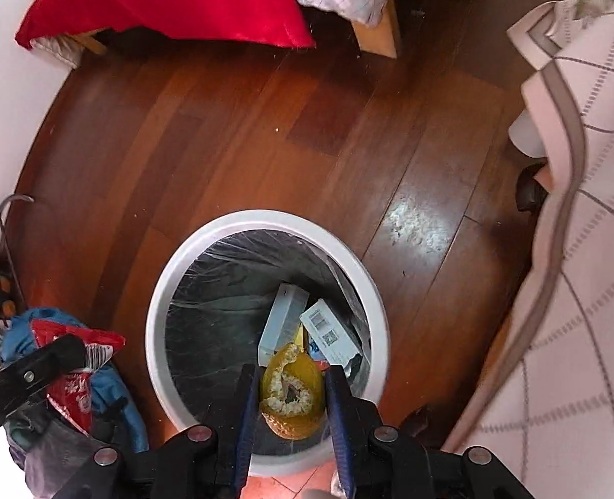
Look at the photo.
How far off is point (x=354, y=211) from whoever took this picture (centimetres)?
53.2 centimetres

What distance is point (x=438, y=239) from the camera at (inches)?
18.8 inches

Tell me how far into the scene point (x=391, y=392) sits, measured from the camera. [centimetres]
45.9 centimetres

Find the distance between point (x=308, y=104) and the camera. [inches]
23.7 inches

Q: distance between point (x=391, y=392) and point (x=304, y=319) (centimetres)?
19.1 centimetres

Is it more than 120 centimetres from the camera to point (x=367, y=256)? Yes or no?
No

